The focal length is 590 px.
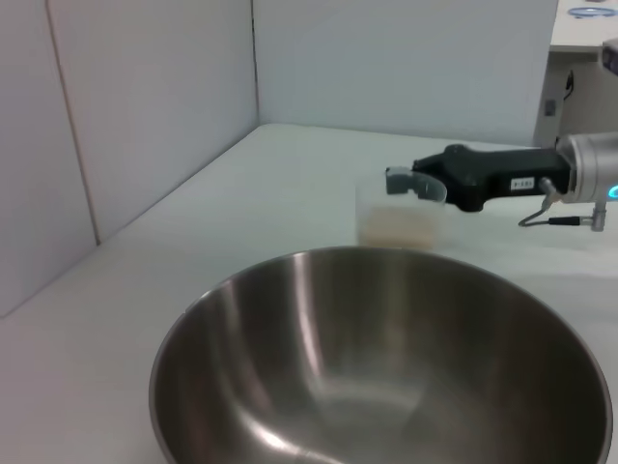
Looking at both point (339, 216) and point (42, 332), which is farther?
point (339, 216)

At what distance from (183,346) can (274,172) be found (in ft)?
1.462

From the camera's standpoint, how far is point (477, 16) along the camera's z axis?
75.6 centimetres

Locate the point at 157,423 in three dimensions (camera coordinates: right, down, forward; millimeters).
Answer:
(-64, 84, 263)

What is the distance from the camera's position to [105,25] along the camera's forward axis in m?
0.553

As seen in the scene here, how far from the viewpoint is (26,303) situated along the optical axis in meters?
0.508

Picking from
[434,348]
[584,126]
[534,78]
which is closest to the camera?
[434,348]

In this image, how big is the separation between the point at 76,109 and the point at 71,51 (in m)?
0.050

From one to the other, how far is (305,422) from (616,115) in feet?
5.446

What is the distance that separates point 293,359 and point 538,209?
14.71 inches

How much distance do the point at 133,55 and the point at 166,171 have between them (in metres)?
0.140

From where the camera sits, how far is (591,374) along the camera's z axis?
297 mm

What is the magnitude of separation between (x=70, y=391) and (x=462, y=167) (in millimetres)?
356

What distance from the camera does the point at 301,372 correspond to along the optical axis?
0.397 meters

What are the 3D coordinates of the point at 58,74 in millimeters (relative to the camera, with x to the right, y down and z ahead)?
(-208, -136, 506)

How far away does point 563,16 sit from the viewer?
6.183 feet

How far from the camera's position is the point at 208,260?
564 mm

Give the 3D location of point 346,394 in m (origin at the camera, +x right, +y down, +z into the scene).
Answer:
(0.029, 0.108, 0.396)

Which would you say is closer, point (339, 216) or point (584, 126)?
point (339, 216)

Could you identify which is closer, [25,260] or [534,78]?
[25,260]

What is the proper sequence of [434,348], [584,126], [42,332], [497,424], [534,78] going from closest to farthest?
[497,424] < [434,348] < [42,332] < [534,78] < [584,126]

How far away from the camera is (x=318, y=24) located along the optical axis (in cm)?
82.6

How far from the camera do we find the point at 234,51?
80.8cm
